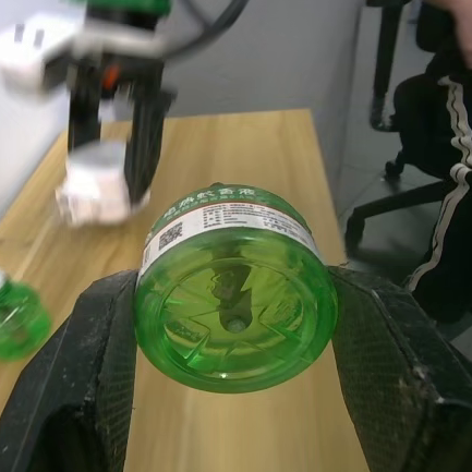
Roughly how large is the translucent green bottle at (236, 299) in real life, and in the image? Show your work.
True size ≈ 4.7 cm
Edge pixels: (236, 185), (236, 391)
Size in pixels = 391 - 185 = 206 px
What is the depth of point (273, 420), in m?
0.209
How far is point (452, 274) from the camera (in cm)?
83.4
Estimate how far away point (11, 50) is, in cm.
22.7
